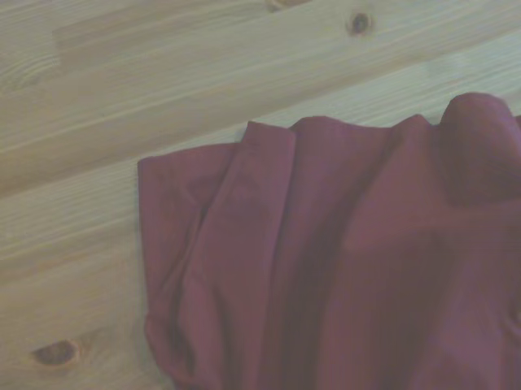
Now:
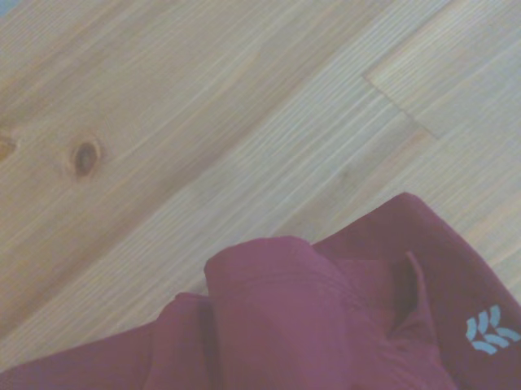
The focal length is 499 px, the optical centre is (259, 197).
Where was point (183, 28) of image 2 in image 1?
out of view
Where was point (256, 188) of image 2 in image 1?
[465, 79]
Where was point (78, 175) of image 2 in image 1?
[353, 31]
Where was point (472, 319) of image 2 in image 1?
out of view
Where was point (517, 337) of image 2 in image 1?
out of view
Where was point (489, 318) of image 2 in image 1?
out of view
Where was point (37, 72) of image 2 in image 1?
out of view
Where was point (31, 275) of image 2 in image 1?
[312, 77]
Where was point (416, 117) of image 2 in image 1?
out of view
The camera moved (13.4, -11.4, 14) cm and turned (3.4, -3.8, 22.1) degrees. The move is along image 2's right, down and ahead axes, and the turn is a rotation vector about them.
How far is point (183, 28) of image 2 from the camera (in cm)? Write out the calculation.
Same point in image 1: out of view, so can't triangulate
Estimated depth ≈ 25.9 cm
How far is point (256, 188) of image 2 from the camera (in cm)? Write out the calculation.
Same point in image 1: (465, 79)
Lens distortion: small
Corrected for the turn = (465, 79) rotated by (-3.4, 3.8, -22.1) degrees = (445, 31)
Parallax in x = 445 - 256 = 189 px
Pixels from centre = 445 - 259 = 186 px
Depth = (focal length * move right - pixels from centre * move ahead) / parallax = (499 * 13.4 - 186 * 14) / 189 = (6686.6 - 2604) / 189 = 4082.6 / 189 = 21.6 cm
